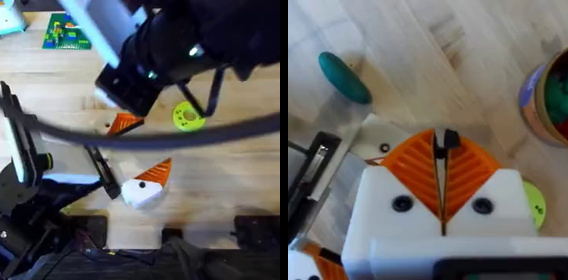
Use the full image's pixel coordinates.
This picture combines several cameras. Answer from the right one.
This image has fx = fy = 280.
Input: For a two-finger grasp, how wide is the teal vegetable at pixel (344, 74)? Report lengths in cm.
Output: ~3.5 centimeters.
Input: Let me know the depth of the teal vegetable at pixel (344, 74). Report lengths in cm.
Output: ~40.0 centimeters.
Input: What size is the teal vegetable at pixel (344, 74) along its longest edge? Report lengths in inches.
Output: ~3.7 inches.
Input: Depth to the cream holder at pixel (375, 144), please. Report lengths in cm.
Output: ~25.3 centimeters.
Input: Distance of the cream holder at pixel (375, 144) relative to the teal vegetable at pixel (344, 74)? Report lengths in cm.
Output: ~19.0 centimeters.
